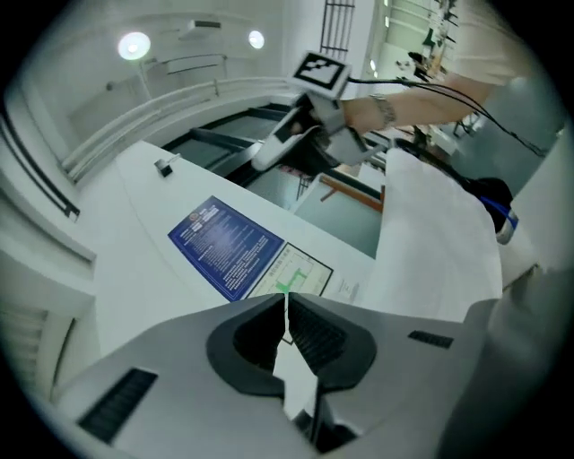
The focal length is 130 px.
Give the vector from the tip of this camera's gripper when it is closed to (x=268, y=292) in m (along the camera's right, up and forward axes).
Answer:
(-0.069, -0.172, 0.326)

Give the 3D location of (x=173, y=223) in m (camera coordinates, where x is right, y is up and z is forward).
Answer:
(-0.553, 0.017, 0.553)

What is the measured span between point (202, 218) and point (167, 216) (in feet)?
0.739

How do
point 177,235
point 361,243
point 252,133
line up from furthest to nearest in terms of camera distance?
point 252,133 > point 361,243 > point 177,235

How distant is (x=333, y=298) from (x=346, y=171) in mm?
1533

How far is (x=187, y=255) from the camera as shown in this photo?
1.567ft

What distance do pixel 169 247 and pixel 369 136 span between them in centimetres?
385.9

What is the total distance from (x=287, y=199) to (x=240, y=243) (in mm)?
818

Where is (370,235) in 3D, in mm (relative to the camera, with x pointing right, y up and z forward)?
(724, -71, 1059)

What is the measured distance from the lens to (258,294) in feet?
1.414

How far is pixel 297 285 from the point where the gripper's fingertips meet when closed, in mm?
379

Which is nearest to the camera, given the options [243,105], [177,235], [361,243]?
[177,235]

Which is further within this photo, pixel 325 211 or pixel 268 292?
pixel 325 211

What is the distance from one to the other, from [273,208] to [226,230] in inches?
9.50

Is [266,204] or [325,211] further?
[325,211]

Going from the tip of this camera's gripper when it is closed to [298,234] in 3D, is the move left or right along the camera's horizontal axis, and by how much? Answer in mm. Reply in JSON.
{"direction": "right", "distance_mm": 41}

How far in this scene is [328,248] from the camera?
0.549 metres

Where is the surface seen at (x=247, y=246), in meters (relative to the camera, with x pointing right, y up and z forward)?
(-0.156, -0.075, 0.522)

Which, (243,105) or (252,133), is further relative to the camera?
(243,105)

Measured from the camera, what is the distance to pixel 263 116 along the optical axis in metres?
2.783

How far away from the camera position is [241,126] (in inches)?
93.06

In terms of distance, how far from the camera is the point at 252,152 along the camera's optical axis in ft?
4.563

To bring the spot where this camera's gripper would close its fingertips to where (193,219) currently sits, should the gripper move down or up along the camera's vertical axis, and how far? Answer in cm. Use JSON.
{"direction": "up", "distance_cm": 9.1}

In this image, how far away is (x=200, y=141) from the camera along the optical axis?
6.608 feet

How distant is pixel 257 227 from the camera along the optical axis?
1.882 ft

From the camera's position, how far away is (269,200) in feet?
4.057

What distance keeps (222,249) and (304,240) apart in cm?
33.2
